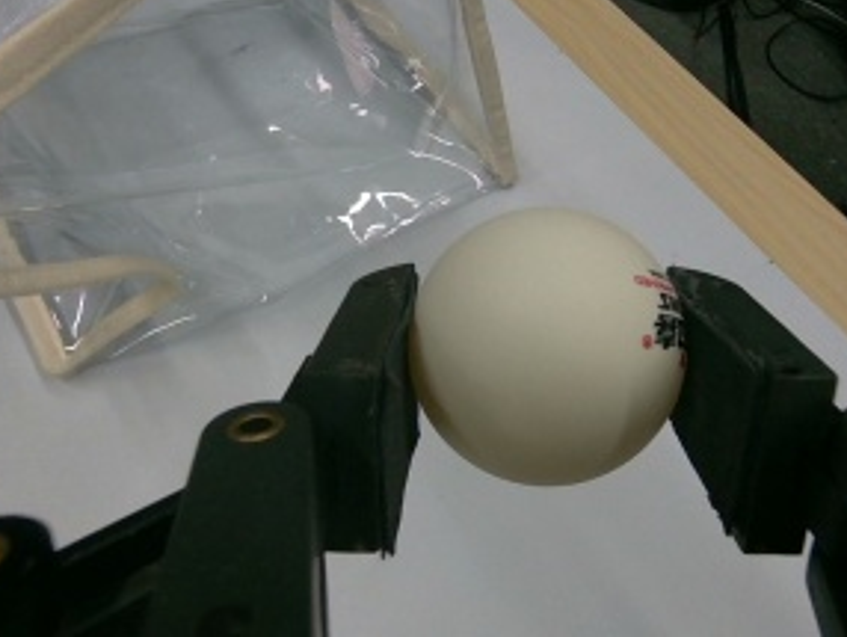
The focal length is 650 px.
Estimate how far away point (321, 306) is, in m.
0.32
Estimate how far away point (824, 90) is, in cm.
147.3
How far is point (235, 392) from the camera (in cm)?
28.7
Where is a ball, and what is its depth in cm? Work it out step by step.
Position in the image: (546, 365)
Edges: (413, 346), (682, 346)
Size in the image = 682 - 413 = 269 px
True size ~ 3.7 cm
Distance = focal length * true size / size in the image = 650 * 3.7 / 269 = 8.9 cm
